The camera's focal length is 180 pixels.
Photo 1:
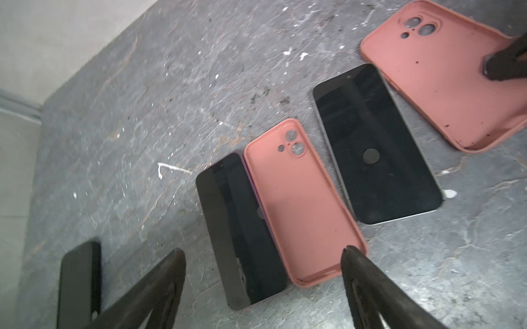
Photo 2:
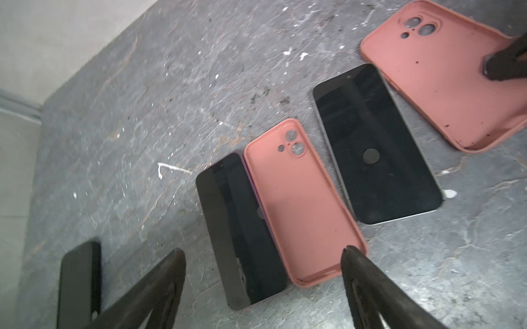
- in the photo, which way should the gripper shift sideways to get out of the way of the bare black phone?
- right
